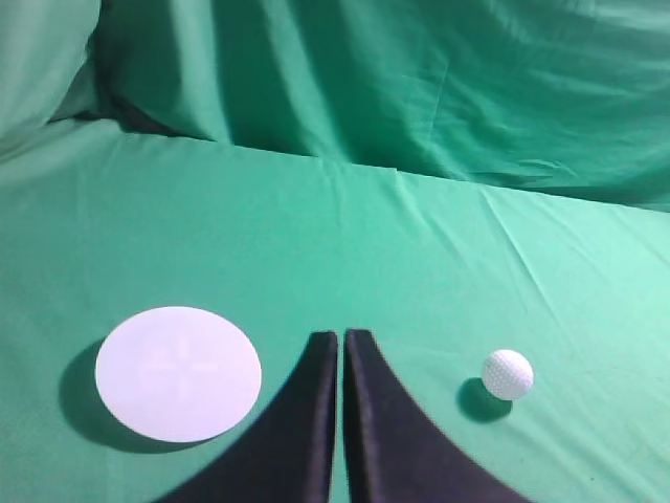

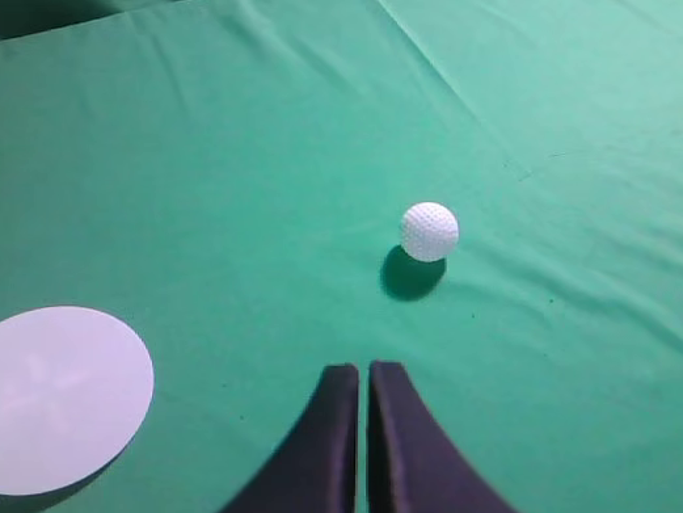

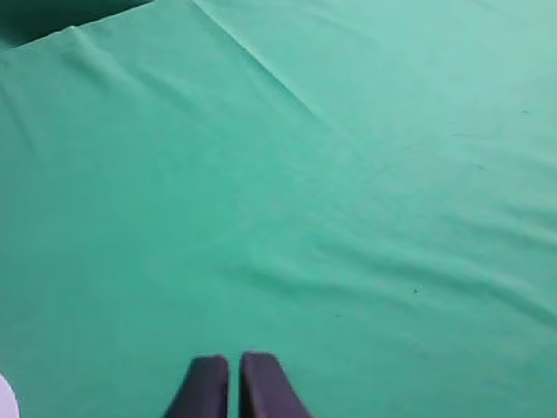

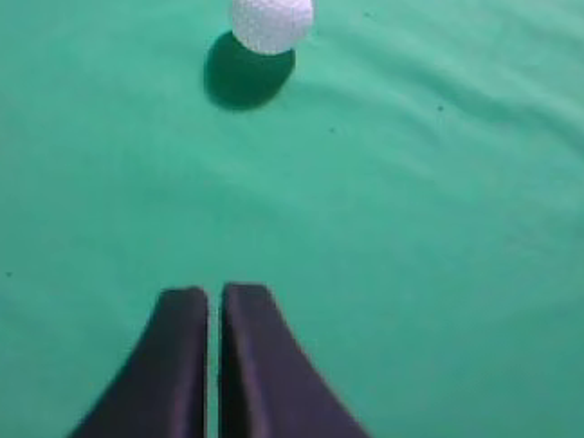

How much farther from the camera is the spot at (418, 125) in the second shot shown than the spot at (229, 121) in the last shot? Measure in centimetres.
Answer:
13.1
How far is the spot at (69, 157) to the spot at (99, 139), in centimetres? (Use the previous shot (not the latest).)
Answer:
3.2
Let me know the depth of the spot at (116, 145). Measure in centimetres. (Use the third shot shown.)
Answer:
56.9
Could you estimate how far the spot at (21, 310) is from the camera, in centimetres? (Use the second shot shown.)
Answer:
43.0
